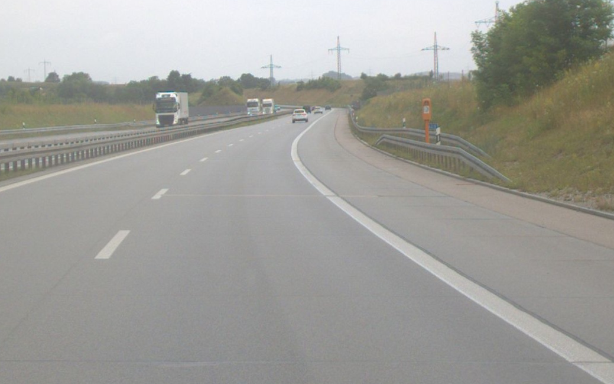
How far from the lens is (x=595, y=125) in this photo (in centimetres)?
6108

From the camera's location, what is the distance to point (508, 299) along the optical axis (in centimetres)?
1756

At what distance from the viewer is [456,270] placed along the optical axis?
2084cm

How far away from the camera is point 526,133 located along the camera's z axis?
74.1m

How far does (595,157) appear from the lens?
50.0 m

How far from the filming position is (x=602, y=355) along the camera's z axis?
44.4 feet

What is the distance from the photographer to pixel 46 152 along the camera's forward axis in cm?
6022
